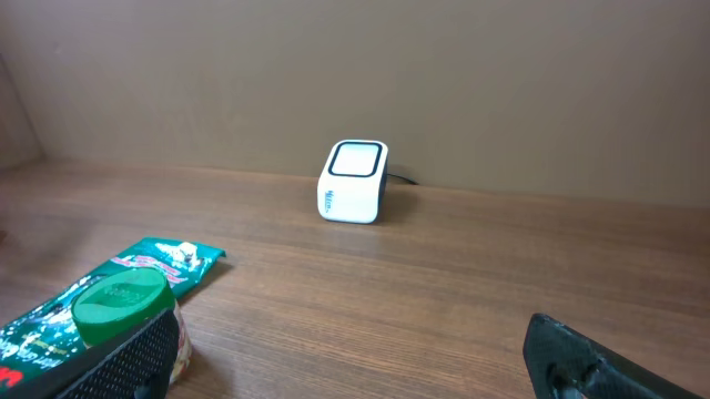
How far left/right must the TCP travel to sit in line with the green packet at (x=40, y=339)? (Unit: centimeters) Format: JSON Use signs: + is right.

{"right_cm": -28.2}

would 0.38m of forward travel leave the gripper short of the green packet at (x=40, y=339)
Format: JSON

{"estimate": false}

